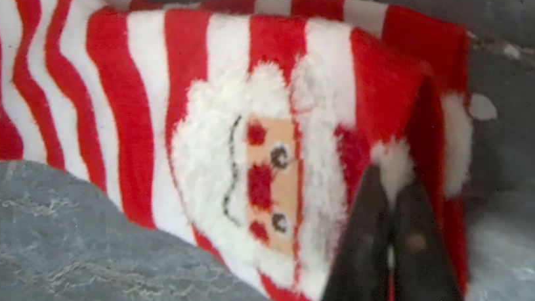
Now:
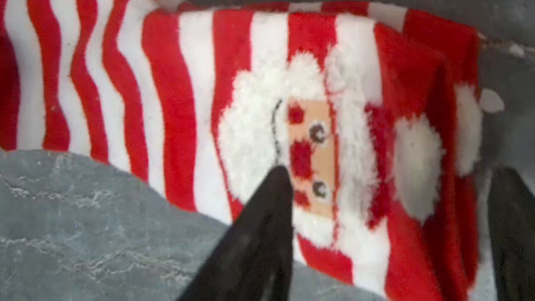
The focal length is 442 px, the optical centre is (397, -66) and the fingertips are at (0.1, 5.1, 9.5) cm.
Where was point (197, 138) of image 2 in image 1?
[155, 150]
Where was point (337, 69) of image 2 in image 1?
[305, 84]
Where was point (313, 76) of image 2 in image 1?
[277, 91]
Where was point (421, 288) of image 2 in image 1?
out of view
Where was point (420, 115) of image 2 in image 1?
[399, 139]
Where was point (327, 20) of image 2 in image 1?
[295, 25]
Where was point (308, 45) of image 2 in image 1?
[272, 54]
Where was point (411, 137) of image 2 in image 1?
[388, 164]
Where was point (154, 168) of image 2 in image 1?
[111, 181]
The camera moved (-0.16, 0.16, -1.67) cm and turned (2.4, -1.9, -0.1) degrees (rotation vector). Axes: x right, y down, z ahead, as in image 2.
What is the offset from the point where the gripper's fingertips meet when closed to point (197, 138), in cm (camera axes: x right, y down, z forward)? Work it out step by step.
Same point in image 1: (155, 150)
Lens distortion: small
Without the rotation = (155, 150) rotated by (-2.4, 1.9, 0.1) degrees = (168, 169)
Parallax in y = 169 - 138 = 31 px
Pixels from centre = 169 - (-66) = 235 px
Depth = (focal length × move down - pixels from centre × move ahead) / parallax = (442 × 0.16 - 235 × (-1.67)) / 31 = (70.72 - (-392.45)) / 31 = 463.17 / 31 = 14.9 cm
Right of the camera ≈ -6.7 cm
Down from the camera ≈ 6.4 cm
From the fingertips = (right, down, depth) - fingertips = (-6.7, 6.4, 14.9) - (0.1, 5.1, 9.5) = (-6.8, 1.3, 5.4) cm
Between the fingers? no
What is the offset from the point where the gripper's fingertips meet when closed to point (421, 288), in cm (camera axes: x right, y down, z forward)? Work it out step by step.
Same point in image 1: out of view, so can't triangulate
Estimated depth ≈ 10.7 cm
Right of the camera ≈ 0.6 cm
Down from the camera ≈ 8.0 cm
From the fingertips = (right, down, depth) - fingertips = (0.6, 8.0, 10.7) - (0.1, 5.1, 9.5) = (0.5, 2.9, 1.2) cm
Between the fingers? no
